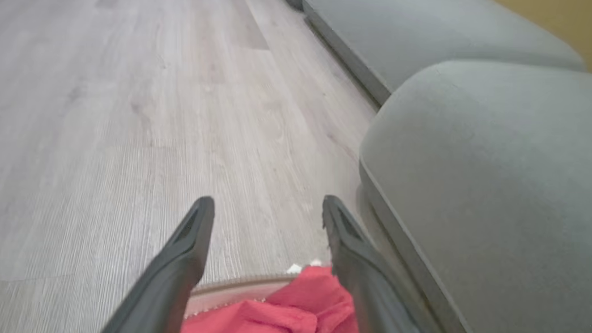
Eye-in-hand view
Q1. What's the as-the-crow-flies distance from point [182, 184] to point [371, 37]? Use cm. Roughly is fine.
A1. Roughly 80 cm.

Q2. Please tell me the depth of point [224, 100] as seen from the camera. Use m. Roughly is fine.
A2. Roughly 0.85 m.

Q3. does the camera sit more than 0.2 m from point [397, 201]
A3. Yes.

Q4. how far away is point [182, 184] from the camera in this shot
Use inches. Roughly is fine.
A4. Roughly 23 in.

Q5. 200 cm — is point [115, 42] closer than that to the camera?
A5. Yes.

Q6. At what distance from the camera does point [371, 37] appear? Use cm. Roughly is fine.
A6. Roughly 97 cm.

